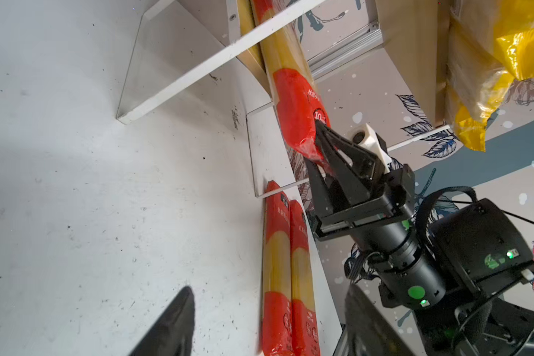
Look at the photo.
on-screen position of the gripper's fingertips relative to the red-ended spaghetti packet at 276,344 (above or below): above
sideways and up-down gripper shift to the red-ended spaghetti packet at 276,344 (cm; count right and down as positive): +1.3, +27.6
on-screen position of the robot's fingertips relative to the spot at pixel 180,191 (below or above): below
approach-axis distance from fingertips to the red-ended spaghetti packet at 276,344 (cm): 13.0
